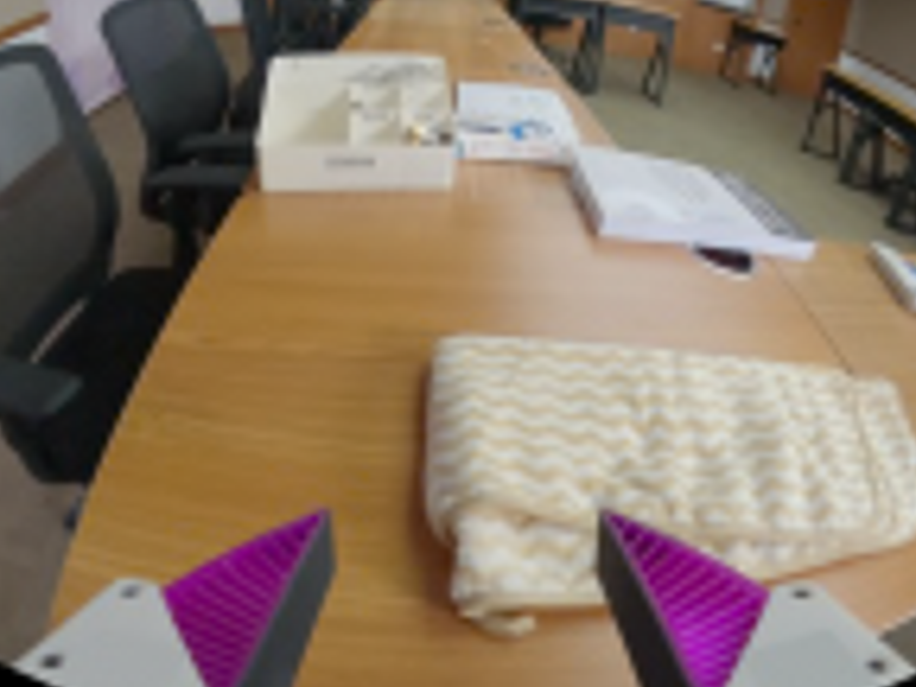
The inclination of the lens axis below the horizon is 41°.
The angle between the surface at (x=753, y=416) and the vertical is 79°.
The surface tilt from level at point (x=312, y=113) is 51°.
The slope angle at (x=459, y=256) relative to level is 0°.
